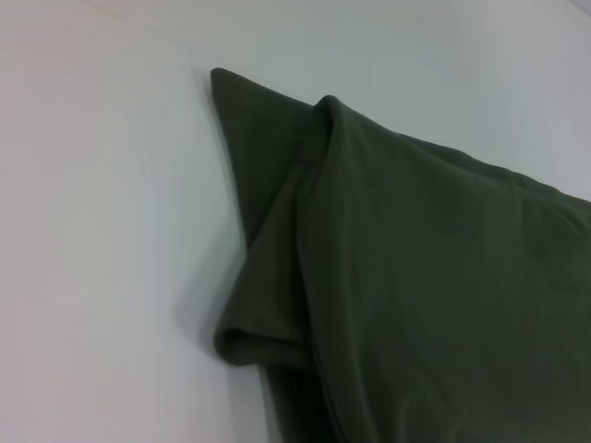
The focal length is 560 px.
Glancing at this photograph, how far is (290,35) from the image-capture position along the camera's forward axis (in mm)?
363

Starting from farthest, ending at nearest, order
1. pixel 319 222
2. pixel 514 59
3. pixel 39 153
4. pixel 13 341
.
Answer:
pixel 514 59
pixel 319 222
pixel 39 153
pixel 13 341

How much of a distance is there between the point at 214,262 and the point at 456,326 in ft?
0.441

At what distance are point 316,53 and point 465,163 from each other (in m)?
0.128

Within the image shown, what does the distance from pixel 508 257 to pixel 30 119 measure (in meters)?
0.279

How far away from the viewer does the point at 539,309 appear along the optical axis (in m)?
0.338

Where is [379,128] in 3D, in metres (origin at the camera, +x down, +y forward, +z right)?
(-0.059, 0.349, 0.056)

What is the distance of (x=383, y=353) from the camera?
246mm

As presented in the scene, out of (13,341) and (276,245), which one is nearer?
(13,341)

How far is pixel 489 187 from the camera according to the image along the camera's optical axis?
38.7cm

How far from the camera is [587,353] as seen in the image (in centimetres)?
34.1

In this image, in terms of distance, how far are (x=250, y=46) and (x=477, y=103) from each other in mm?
227

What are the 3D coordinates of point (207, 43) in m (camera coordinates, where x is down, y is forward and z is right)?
(-0.099, 0.309, -0.045)

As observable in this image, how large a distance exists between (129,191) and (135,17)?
4.41 inches

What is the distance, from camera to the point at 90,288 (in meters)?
0.193

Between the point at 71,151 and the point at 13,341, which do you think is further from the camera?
the point at 71,151

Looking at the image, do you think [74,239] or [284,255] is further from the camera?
[284,255]

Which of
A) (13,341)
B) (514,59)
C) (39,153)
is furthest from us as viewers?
(514,59)

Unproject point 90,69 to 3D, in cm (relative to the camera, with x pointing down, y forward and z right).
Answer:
(-6.8, 25.0, -8.8)

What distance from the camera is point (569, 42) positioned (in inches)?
30.25

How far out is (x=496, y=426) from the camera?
0.858 feet

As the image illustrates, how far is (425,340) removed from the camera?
0.267 meters

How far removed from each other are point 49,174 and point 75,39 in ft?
0.264
